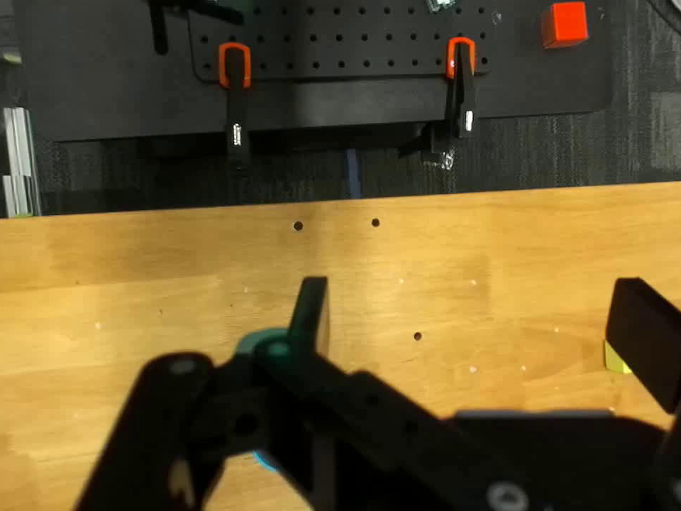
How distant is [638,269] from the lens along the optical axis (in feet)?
2.048

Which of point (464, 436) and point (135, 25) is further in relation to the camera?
point (135, 25)

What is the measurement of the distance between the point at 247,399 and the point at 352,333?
1.535ft

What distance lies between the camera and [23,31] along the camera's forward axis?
20.43 inches

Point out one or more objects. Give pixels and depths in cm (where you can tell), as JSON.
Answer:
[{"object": "red-orange block", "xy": [567, 25], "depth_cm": 56.9}, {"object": "black bench", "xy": [109, 92], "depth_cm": 53.0}, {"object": "perforated plate", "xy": [350, 49], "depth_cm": 55.1}, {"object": "yellow block", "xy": [616, 359]}]

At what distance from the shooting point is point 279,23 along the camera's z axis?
540 mm

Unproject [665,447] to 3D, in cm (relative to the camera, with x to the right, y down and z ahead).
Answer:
(4.9, 2.9, 7.4)

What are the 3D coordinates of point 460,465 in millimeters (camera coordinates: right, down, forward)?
(17, 30, 72)

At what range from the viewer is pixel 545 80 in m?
0.592

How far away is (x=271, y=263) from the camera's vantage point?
560 mm

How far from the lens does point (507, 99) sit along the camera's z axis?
0.586 metres

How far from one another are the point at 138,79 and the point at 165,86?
0.026m

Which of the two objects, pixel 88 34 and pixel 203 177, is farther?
pixel 203 177

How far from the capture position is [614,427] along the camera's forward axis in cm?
9.1

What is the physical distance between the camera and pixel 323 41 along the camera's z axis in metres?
0.547

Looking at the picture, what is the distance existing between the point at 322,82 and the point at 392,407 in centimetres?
51.3

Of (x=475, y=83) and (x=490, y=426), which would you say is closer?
(x=490, y=426)

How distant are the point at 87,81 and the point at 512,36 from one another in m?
0.452
